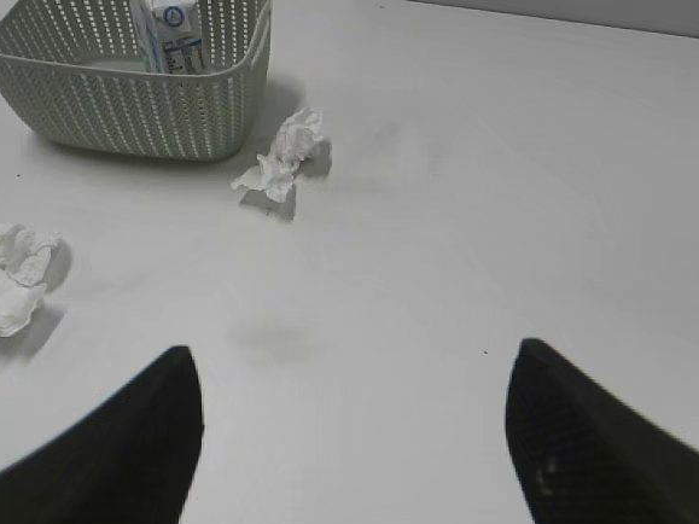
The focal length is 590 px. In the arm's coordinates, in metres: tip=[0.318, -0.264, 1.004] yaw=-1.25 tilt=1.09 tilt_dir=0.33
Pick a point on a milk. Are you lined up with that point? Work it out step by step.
Milk: pixel (170, 35)
Where the gripper would land, going straight down: below the image
Gap right in the image ≈ -0.136 m
Gap up in the image ≈ 0.358 m
Image right, in the arm's axes = (cos(yaw), sin(yaw)) = (cos(-1.25), sin(-1.25)) = (0.315, -0.949)
Image up, in the arm's axes = (-sin(yaw), cos(yaw)) = (0.949, 0.315)
Move = gap right · image right + gap up · image up = -0.136 · (0.315, -0.949) + 0.358 · (0.949, 0.315) = (0.297, 0.242) m
Goal = tip + move = (0.318, -0.264) + (0.297, 0.242) = (0.615, -0.022) m
Length of the move = √(0.297² + 0.242²) = 0.383 m
Lined up (within 0.02 m)? 0.383 ≥ 0.02, so no
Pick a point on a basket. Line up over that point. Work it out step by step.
Basket: pixel (121, 109)
Where the gripper would land, going straight down: below the image
Gap right in the image ≈ -0.163 m
Gap up in the image ≈ 0.292 m
Image right, in the arm's axes = (cos(yaw), sin(yaw)) = (cos(-1.25), sin(-1.25)) = (0.315, -0.949)
Image up, in the arm's axes = (-sin(yaw), cos(yaw)) = (0.949, 0.315)
Move = gap right · image right + gap up · image up = -0.163 · (0.315, -0.949) + 0.292 · (0.949, 0.315) = (0.226, 0.247) m
Goal = tip + move = (0.318, -0.264) + (0.226, 0.247) = (0.544, -0.017) m
Length of the move = √(0.226² + 0.247²) = 0.335 m
Lined up before the move (within 0.02 m)? 0.335 ≥ 0.02, so no
